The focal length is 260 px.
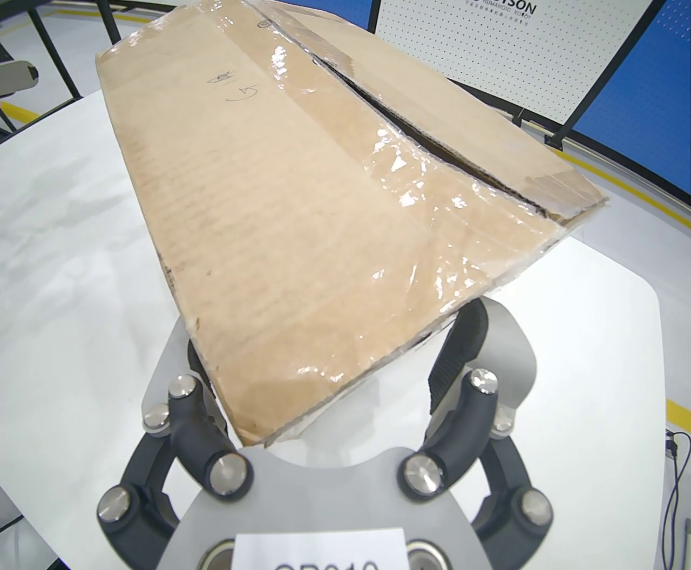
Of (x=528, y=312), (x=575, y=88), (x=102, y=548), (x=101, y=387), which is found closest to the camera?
(x=102, y=548)

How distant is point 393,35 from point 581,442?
240.7cm

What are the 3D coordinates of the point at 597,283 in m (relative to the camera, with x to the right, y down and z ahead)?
(0.366, -0.019, 0.325)

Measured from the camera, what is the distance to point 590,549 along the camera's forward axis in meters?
0.197

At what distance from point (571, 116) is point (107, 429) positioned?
260.9cm

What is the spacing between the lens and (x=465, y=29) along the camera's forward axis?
144.5 centimetres

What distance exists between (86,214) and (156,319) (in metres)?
0.189

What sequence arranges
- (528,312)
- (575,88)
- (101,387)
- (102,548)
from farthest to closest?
(575,88) → (528,312) → (101,387) → (102,548)

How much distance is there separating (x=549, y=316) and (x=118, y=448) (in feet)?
1.478

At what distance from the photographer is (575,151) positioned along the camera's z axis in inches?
64.12

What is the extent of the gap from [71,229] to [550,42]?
2398 millimetres

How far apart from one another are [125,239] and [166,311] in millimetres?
116

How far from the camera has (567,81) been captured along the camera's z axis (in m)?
1.407

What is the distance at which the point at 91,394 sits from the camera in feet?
0.734

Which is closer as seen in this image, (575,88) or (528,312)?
(528,312)

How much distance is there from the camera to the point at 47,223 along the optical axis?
11.84 inches

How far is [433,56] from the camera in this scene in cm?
163.9

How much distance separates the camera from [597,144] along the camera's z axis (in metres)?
1.575

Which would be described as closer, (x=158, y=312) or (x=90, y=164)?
(x=158, y=312)

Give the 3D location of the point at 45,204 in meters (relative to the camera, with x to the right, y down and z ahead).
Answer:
(-0.360, -0.119, 0.314)

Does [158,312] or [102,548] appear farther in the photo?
[158,312]

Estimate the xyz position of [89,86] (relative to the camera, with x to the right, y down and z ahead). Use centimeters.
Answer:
(-150.5, -134.5, 149.2)

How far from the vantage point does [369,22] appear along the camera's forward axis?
1.618 metres
